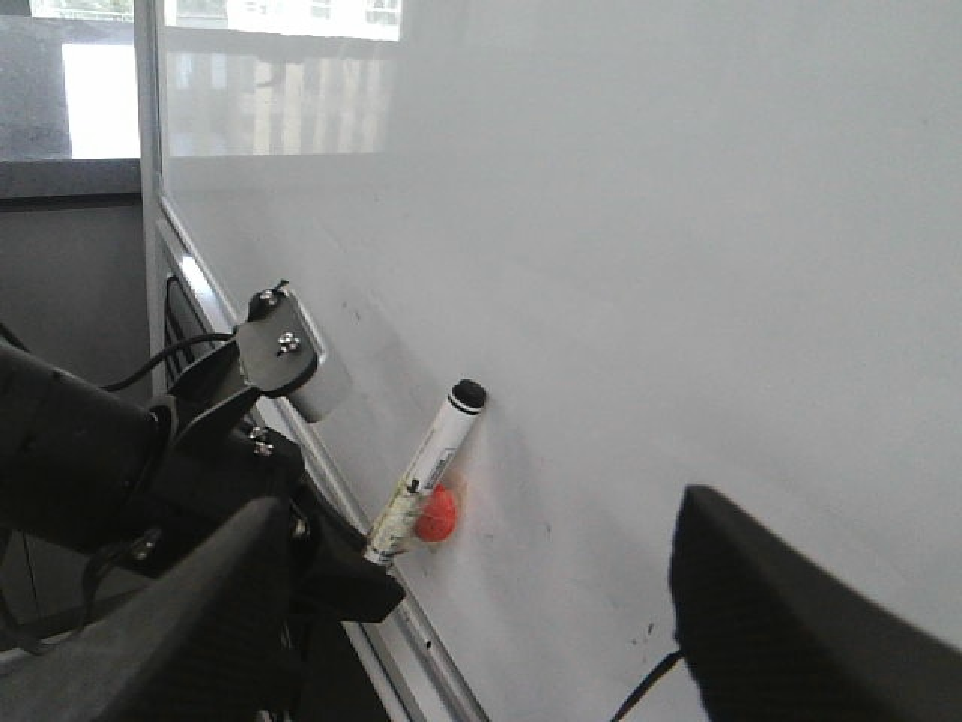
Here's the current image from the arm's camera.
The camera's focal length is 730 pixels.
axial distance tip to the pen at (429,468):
7.4 inches
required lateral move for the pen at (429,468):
left
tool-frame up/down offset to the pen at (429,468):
down 3.8 inches
